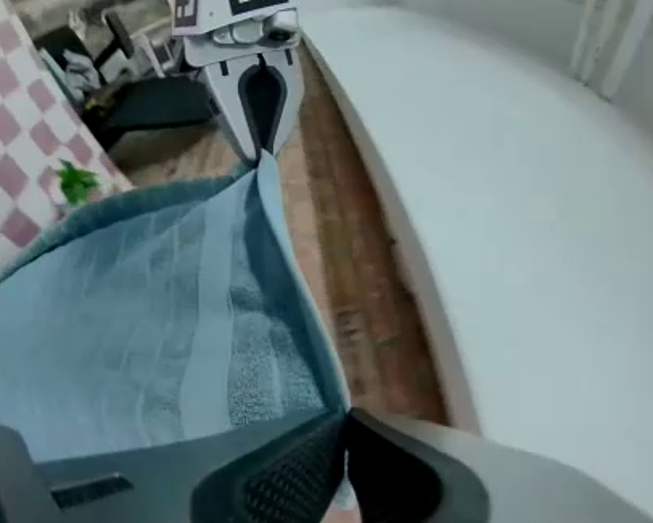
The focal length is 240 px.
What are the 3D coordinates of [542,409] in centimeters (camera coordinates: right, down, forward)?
(21.9, 14.6, 16.1)

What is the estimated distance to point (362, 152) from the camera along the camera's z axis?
0.542 m

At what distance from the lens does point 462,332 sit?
0.221 metres

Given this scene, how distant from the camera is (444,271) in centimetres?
26.3

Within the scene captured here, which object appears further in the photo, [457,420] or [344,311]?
[344,311]

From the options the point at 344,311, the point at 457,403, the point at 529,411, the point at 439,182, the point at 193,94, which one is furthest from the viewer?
the point at 193,94

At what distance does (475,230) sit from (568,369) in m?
0.208

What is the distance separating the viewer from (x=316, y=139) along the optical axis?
0.710 metres

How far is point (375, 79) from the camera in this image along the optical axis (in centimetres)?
62.5

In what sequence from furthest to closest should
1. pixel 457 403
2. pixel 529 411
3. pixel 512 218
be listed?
pixel 512 218, pixel 457 403, pixel 529 411

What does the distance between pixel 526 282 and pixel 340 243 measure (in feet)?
1.079

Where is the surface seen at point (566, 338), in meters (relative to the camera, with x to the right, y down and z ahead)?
(0.279, 0.082, 0.193)

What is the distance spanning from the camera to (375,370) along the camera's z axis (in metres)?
0.337

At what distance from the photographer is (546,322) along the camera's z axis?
0.208m

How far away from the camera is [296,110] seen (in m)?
0.235

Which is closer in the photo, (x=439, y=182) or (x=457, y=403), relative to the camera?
(x=457, y=403)

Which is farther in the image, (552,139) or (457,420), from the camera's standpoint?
(552,139)

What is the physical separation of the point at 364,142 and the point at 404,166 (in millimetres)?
175

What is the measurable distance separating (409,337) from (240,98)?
0.375 m

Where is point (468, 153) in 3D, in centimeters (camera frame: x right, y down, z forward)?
(25.2, -20.4, 38.4)

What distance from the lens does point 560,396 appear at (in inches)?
6.39

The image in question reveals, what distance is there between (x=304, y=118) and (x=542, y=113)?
0.750 m

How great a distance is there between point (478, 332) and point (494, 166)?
1.033 ft
